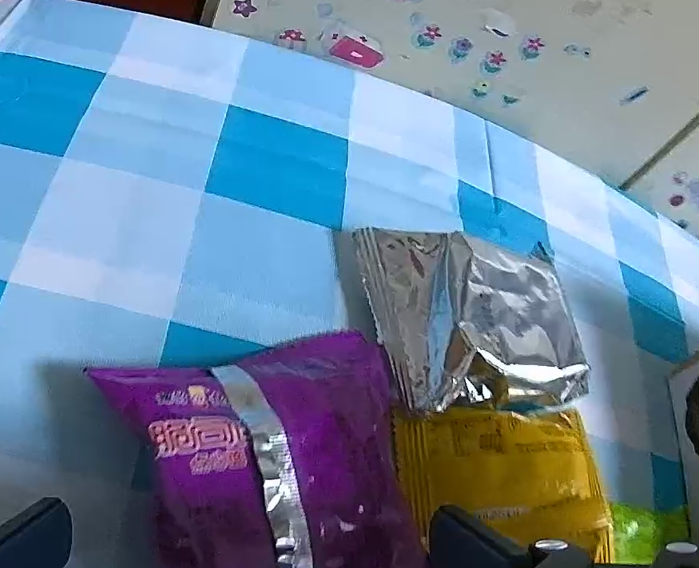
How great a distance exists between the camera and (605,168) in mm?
338

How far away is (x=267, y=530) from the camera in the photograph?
0.422ft

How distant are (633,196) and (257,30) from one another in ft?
0.82

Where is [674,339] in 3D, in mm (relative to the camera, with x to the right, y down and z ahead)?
(185, 24, 299)

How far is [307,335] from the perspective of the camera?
0.639ft

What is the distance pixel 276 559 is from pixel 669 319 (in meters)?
0.28

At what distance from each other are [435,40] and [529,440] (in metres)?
0.19

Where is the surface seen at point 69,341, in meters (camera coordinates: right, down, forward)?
(-0.084, 0.016, 0.163)

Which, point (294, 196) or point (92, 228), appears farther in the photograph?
point (294, 196)

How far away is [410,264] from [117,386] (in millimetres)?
111

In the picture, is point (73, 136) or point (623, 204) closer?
point (73, 136)

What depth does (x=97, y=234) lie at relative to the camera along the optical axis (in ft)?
0.61

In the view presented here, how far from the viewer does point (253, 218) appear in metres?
0.21

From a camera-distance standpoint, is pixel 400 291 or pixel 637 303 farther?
pixel 637 303

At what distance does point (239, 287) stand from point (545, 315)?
111 mm

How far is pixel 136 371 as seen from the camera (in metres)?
0.15

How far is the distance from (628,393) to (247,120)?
0.690 feet

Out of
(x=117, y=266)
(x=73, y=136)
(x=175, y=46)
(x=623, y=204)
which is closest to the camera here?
(x=117, y=266)

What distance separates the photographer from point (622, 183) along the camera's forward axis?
0.35m

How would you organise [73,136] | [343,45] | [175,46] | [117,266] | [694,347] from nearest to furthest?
1. [117,266]
2. [73,136]
3. [175,46]
4. [343,45]
5. [694,347]

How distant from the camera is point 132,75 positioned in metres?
0.23

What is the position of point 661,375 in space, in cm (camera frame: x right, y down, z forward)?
(16.4, 4.1, 27.7)

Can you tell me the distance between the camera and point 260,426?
14.2 cm
